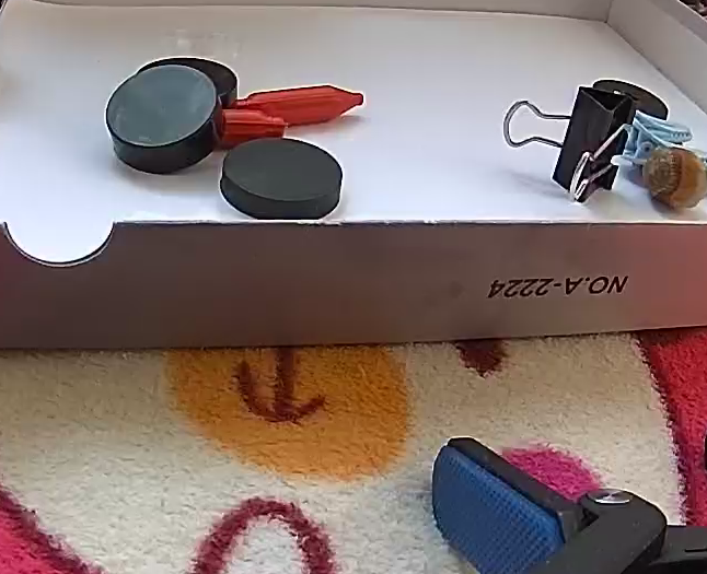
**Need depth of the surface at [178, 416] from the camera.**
Around 159 millimeters

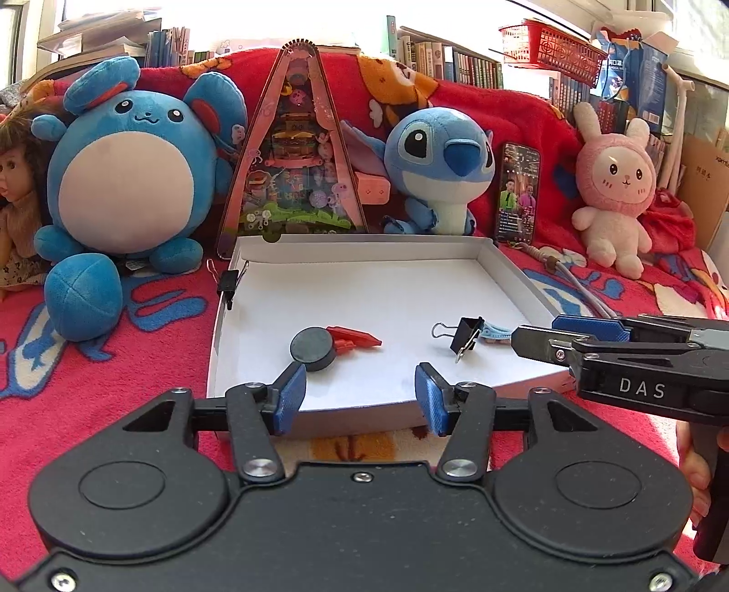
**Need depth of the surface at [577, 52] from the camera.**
Around 427 millimeters

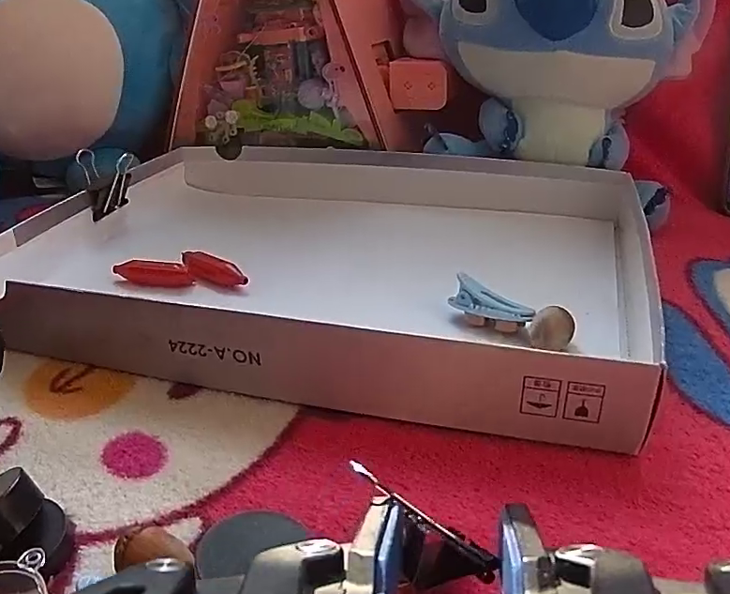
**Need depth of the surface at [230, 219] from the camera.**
Around 413 millimeters

